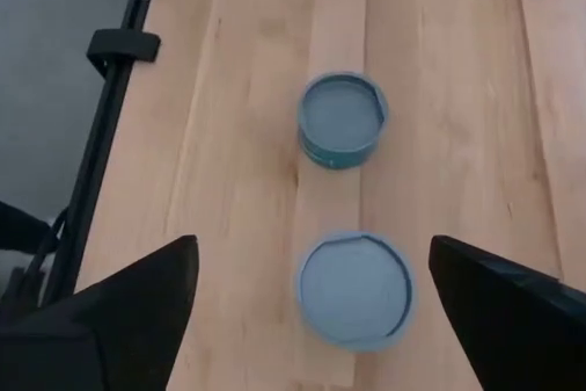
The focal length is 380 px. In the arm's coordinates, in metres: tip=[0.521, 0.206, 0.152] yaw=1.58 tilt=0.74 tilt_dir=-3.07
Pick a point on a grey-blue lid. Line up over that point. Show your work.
Grey-blue lid: pixel (354, 280)
Spot straight below the gripper: (314, 288)
Gap right in the image ≈ 0.022 m
Gap up in the image ≈ 0.005 m
Image right, in the arm's axes = (cos(yaw), sin(yaw)) = (cos(1.58), sin(1.58)) = (-0.009, 1.000)
Image up, in the arm's axes = (-sin(yaw), cos(yaw)) = (-1.000, -0.009)
Move = gap right · image right + gap up · image up = 0.022 · (-0.009, 1.000) + 0.005 · (-1.000, -0.009) = (-0.005, 0.022) m
Goal = tip + move = (0.521, 0.206) + (-0.005, 0.022) = (0.516, 0.228) m
Distance to move = √((-0.005)² + 0.022²) = 0.023 m
Already lined up (within 0.02 m)? 0.023 ≥ 0.02, so no
